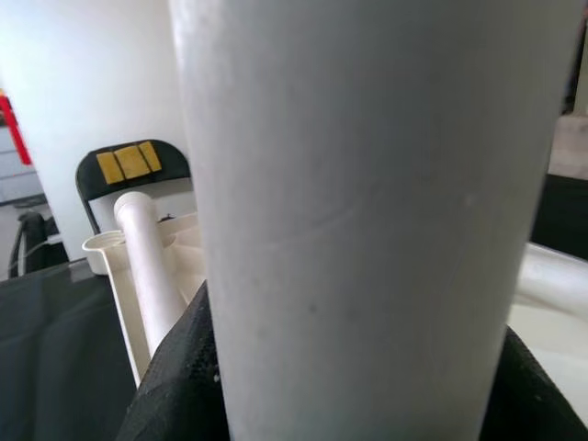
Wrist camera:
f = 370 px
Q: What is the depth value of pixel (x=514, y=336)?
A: 2.8 inches
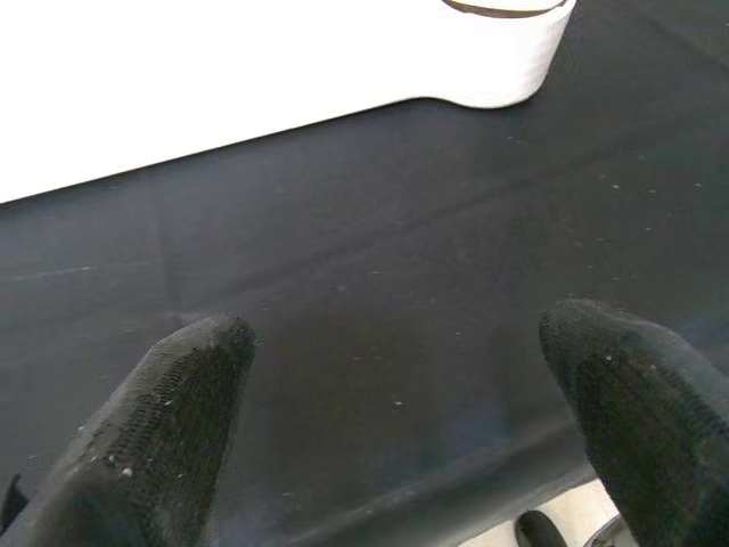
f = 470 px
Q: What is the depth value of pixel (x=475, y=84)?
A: 8.7 inches
